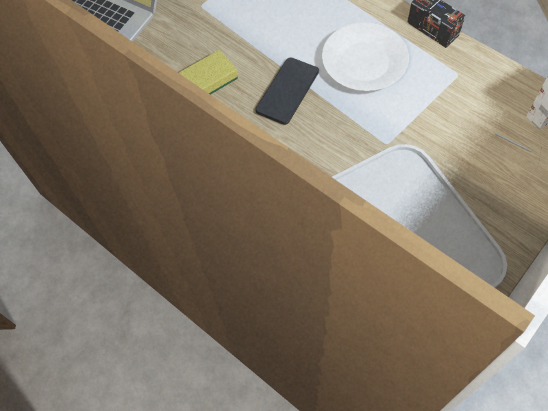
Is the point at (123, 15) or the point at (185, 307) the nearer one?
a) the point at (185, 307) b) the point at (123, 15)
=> b
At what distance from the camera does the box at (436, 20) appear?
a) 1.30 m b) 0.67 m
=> a
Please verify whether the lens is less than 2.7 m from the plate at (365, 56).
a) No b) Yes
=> b
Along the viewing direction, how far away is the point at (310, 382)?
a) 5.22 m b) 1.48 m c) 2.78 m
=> b
